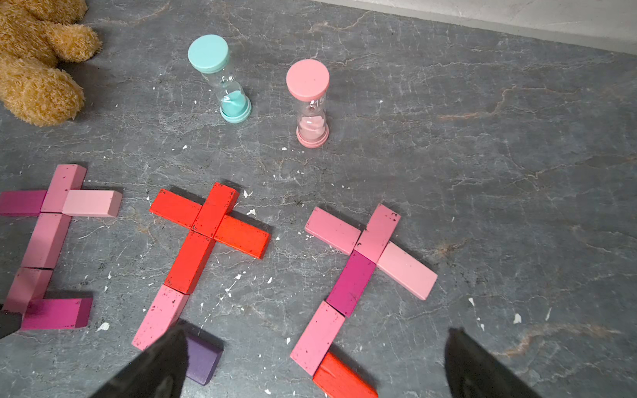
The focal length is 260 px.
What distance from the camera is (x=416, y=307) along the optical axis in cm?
28.4

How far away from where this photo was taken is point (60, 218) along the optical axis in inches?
12.52

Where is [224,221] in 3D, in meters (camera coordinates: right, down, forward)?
(-0.111, 0.024, 0.308)

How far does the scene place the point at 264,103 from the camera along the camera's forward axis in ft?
1.22

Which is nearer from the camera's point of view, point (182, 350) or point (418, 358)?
point (182, 350)

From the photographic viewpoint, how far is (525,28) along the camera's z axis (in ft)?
1.31

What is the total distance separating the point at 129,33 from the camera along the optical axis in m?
0.42

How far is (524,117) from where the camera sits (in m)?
0.35

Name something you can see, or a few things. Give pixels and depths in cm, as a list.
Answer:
- building blocks (212, 215): 30.9 cm
- red block (343, 384): 25.8 cm

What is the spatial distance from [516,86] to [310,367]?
431mm

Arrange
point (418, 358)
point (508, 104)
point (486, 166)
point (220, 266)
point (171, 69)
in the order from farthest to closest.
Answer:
point (171, 69), point (508, 104), point (486, 166), point (220, 266), point (418, 358)

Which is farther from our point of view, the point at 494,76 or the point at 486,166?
the point at 494,76

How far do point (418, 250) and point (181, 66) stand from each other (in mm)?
421

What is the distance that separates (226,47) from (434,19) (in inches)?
13.46

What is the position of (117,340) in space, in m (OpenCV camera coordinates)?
(-0.218, 0.143, 0.288)

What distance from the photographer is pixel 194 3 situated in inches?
17.26

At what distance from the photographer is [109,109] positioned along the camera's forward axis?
378 mm

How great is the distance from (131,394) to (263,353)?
9.20 inches
